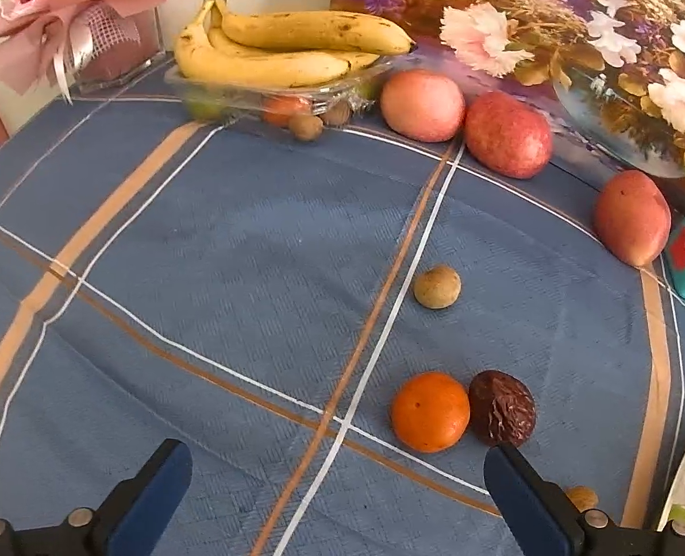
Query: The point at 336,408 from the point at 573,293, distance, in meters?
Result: Best guess: 0.178 meters.
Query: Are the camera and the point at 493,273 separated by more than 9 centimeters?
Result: Yes.
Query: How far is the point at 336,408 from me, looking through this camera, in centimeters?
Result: The camera is 16.3 centimeters from the point at 336,408.
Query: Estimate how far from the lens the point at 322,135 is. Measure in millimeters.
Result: Roughly 281 millimeters from the viewpoint.
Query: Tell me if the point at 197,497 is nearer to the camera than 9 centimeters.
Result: No.
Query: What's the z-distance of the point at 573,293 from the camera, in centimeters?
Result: Close to 20.7 centimeters.
